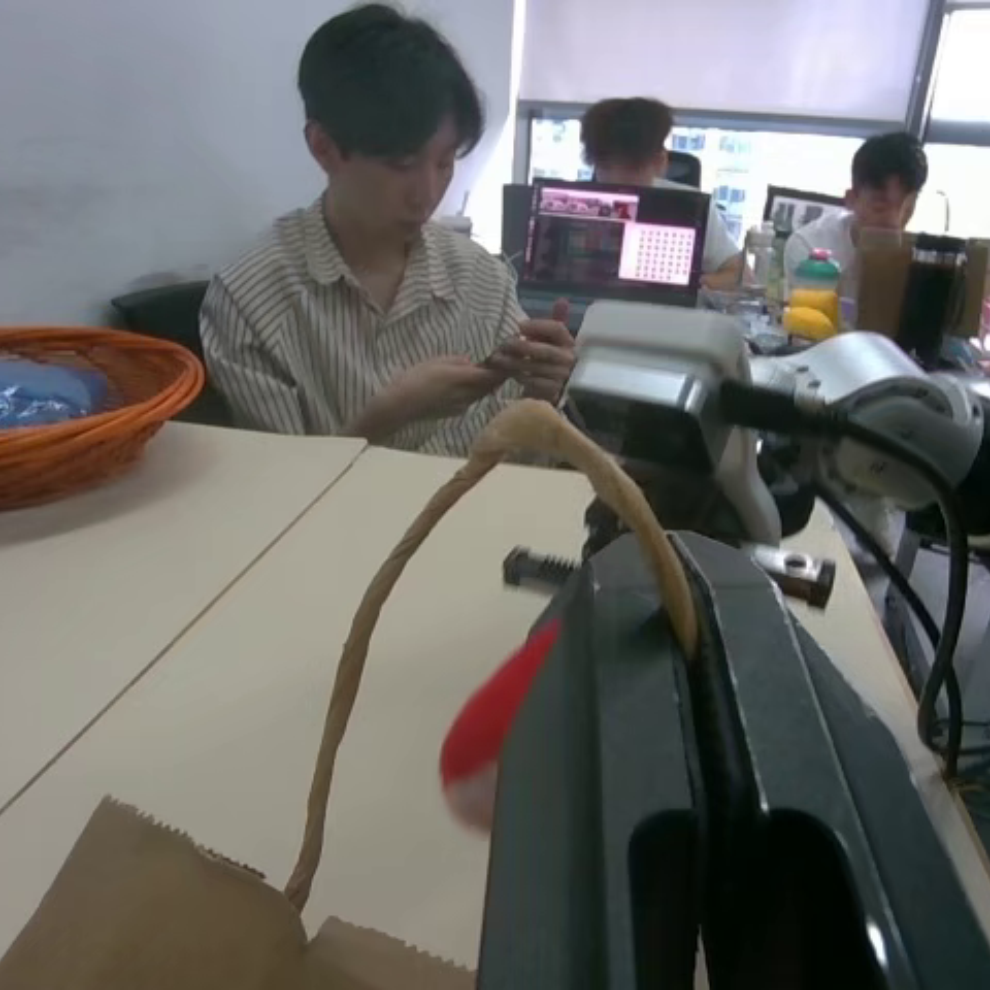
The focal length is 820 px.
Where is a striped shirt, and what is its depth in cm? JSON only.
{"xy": [302, 345], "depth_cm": 94.7}
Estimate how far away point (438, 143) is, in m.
0.883
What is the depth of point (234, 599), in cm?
49.6
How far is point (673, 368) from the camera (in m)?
0.230
